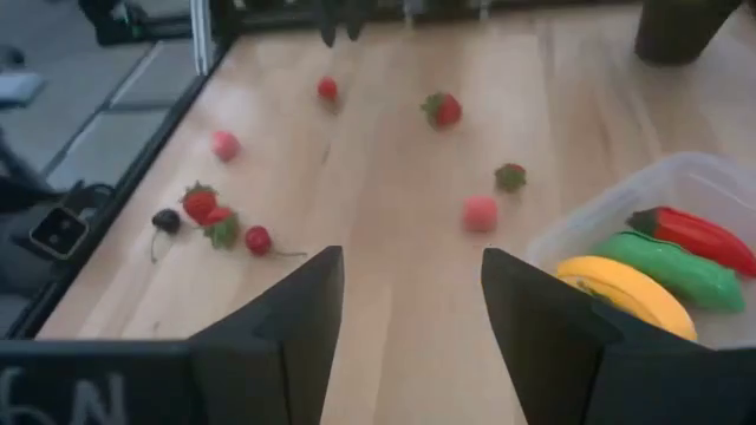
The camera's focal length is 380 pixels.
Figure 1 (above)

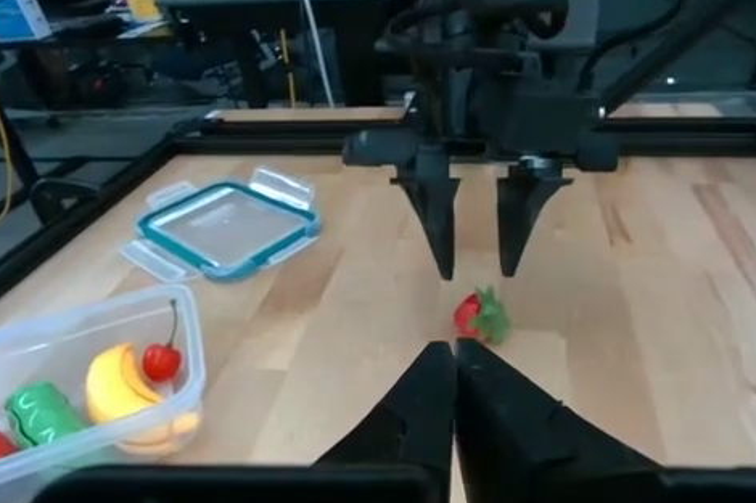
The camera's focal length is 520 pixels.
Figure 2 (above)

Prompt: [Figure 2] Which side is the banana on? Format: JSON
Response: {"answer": "left"}

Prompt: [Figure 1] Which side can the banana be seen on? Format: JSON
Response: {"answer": "right"}

